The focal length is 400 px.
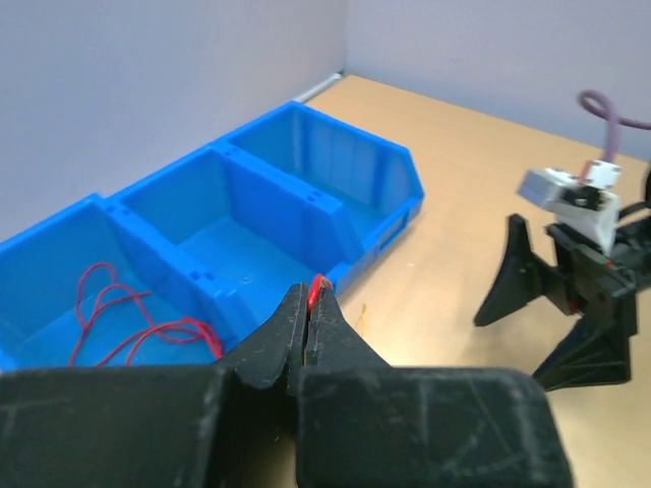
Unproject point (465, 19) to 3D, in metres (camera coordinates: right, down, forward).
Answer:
(0.261, -0.437, 0.750)

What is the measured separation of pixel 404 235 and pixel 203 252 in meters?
0.273

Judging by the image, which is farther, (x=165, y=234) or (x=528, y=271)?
(x=165, y=234)

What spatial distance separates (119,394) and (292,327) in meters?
0.068

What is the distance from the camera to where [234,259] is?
0.514 m

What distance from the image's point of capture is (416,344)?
17.31 inches

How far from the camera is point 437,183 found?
0.640 m

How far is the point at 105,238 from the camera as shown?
435 millimetres

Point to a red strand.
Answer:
(317,287)

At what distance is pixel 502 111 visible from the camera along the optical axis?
2.655ft

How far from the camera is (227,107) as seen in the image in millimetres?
685

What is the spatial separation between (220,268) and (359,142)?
249 millimetres

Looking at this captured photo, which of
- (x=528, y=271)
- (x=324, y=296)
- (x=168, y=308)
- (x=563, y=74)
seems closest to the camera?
(x=324, y=296)

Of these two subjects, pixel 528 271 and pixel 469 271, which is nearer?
pixel 528 271

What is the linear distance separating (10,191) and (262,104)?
44.5 centimetres

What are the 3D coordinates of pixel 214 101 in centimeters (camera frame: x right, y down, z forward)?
(-18.8, -24.4, 65.1)

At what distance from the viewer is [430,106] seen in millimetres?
825

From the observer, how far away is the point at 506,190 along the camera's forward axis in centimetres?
63.4
